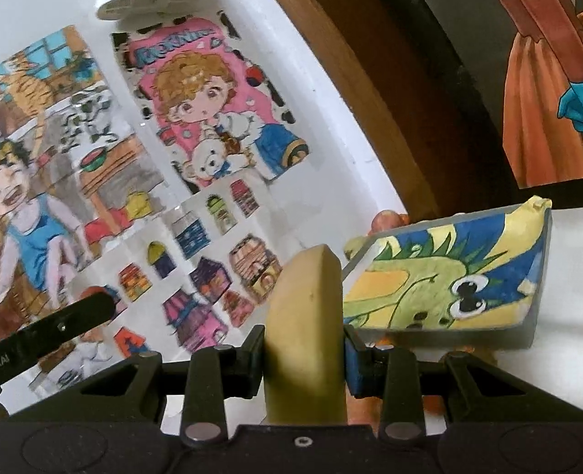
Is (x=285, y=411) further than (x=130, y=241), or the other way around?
(x=130, y=241)

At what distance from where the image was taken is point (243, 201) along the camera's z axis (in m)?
0.573

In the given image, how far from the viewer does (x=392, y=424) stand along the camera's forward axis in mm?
56

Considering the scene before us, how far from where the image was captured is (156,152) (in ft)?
1.640

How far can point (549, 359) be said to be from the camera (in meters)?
0.239

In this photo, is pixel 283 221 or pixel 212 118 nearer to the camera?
pixel 212 118

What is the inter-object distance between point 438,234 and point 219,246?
37.4 centimetres

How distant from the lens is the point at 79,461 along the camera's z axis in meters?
0.038

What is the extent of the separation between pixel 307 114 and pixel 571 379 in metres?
0.632

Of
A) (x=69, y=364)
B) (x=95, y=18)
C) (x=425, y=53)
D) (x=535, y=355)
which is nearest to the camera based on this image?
(x=535, y=355)

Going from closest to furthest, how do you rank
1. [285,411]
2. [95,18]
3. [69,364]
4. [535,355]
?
1. [285,411]
2. [535,355]
3. [69,364]
4. [95,18]

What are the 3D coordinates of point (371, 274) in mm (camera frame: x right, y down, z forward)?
(143, 68, 600)

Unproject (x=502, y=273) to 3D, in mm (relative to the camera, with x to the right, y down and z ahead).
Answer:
(274, 46, 381)

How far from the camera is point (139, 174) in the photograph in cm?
48.3

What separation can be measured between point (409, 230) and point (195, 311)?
0.402 metres

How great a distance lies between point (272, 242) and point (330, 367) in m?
0.486

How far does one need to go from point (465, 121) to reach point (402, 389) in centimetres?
78.8

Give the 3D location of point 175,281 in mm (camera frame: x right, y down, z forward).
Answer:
(-177, 66, 495)

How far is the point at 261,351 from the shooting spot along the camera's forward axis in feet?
0.385

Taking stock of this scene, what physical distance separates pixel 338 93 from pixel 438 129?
233 mm

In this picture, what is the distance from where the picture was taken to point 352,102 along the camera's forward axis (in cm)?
62.3

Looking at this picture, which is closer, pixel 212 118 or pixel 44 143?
pixel 44 143

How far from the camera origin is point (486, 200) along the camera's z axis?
2.514ft
